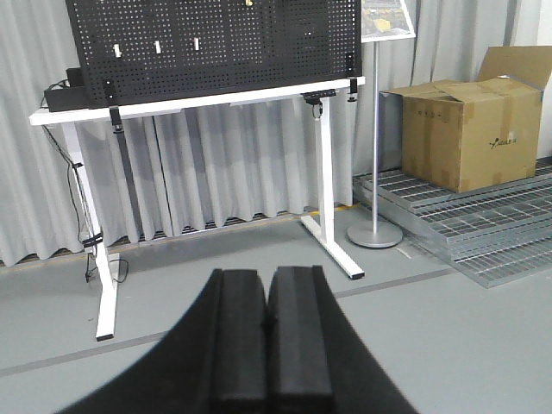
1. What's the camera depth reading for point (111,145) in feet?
6.9 feet
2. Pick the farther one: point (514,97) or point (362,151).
Point (362,151)
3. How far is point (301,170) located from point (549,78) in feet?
4.3 feet
